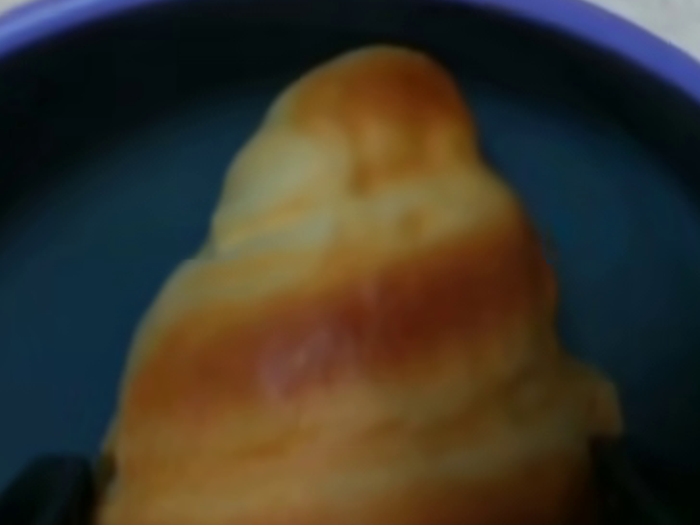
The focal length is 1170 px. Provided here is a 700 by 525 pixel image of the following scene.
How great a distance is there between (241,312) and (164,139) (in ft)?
0.169

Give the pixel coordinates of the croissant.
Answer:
(349, 383)

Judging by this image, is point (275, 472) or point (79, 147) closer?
point (275, 472)

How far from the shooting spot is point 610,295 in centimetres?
16.2

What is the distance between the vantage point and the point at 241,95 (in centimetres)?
14.4

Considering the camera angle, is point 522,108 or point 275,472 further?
point 522,108

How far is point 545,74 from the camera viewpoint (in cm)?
14.2

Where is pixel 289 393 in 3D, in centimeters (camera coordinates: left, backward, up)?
(0.5, -9.9, -1.1)

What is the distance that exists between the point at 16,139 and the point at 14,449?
0.149ft

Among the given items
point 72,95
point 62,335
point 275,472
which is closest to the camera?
point 275,472

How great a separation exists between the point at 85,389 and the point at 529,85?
7.1 centimetres

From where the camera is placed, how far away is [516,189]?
0.515 ft

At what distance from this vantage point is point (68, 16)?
0.120m

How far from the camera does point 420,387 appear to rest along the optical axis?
0.329 ft

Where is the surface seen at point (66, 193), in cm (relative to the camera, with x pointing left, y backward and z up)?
(3.7, -15.0, 0.9)

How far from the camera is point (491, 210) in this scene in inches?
4.40

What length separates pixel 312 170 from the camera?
4.36 inches
